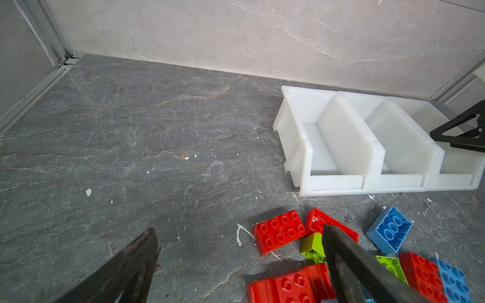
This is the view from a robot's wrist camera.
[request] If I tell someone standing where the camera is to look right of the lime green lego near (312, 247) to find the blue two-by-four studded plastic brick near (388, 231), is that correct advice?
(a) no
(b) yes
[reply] (b) yes
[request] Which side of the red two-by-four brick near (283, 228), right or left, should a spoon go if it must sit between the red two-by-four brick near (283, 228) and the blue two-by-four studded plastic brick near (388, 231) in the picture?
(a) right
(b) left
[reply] (a) right
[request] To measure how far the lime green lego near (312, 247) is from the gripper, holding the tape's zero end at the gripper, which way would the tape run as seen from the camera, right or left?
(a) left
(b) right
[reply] (b) right
